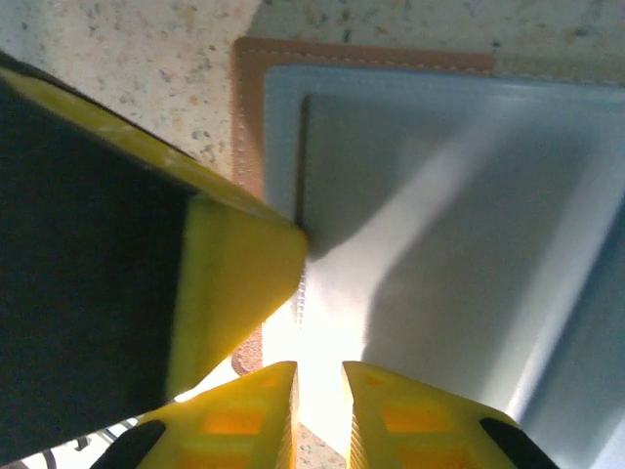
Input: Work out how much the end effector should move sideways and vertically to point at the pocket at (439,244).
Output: 2.3 cm right, then 3.8 cm up.
